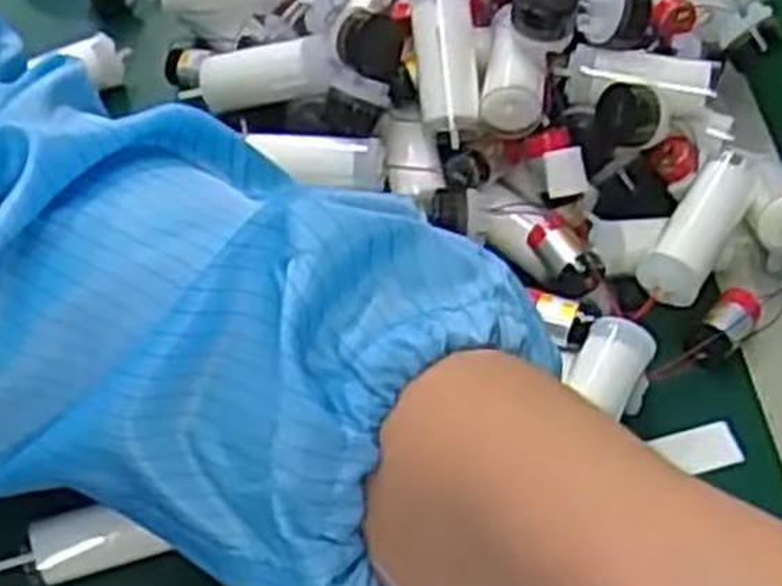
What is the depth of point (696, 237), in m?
0.364
